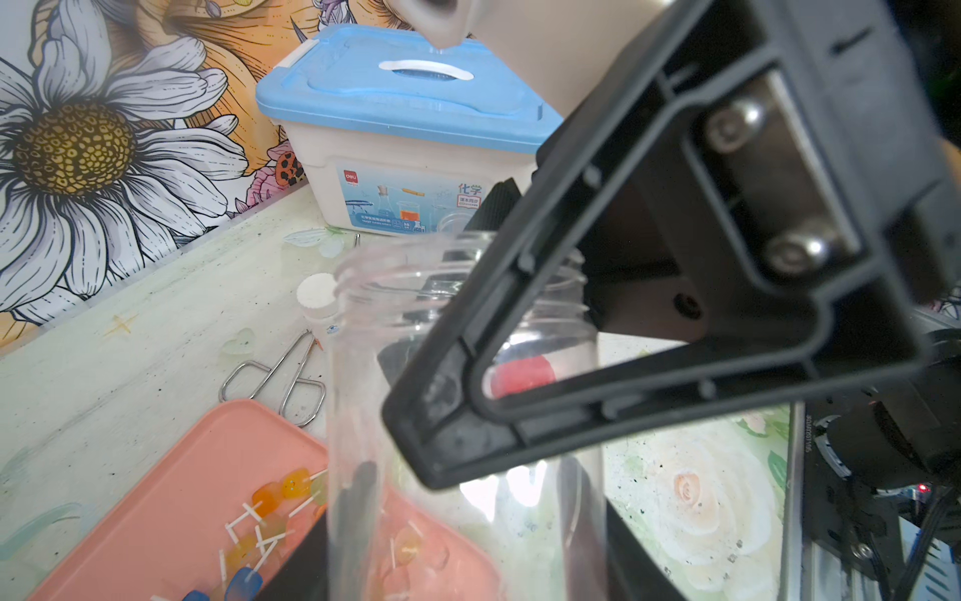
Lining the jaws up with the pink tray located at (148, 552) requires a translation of 25.0 cm left and 20.0 cm down.
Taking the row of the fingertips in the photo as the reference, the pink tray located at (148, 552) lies below it.
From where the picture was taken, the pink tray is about 26.2 cm away.
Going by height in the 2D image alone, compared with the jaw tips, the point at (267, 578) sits lower.
